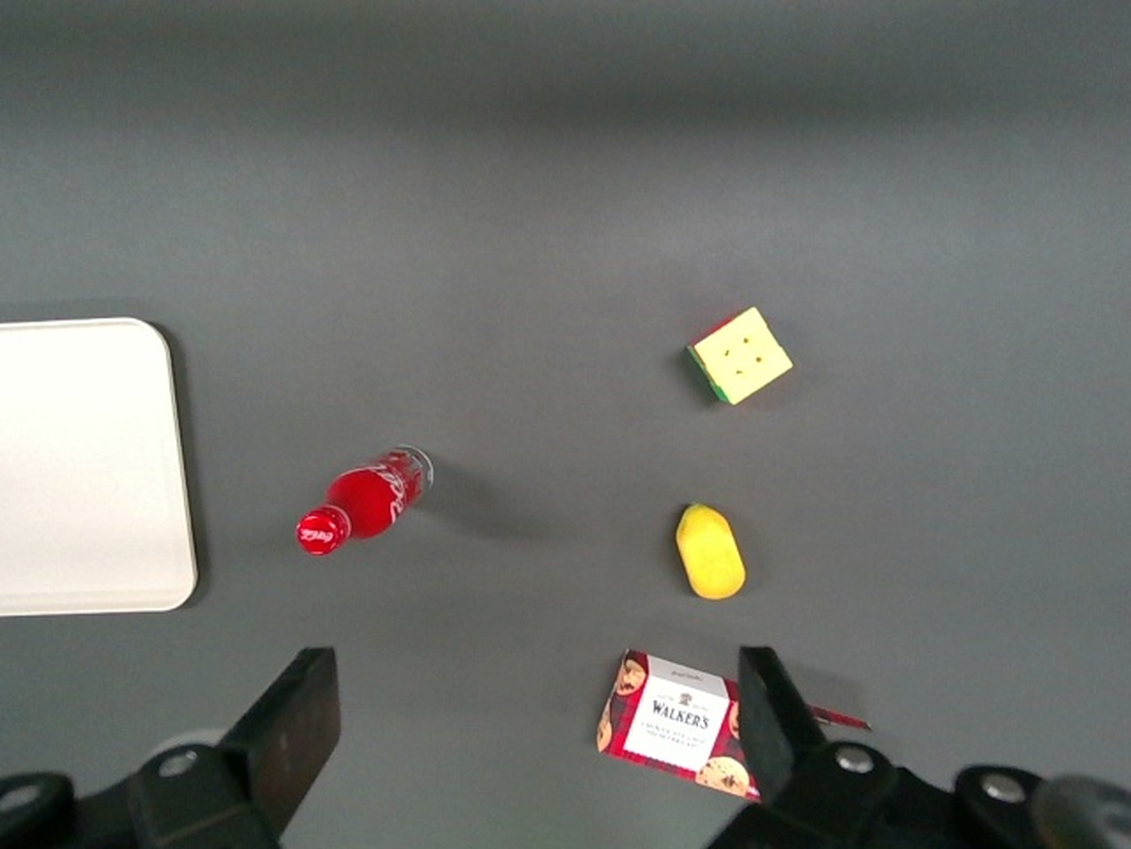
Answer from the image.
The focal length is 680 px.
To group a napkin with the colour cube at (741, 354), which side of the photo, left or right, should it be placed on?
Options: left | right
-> right
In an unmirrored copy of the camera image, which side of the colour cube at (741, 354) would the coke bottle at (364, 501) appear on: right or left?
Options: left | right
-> left
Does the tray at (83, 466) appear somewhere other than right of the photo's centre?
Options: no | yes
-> yes
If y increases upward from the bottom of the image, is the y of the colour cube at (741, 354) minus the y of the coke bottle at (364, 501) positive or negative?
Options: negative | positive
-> positive
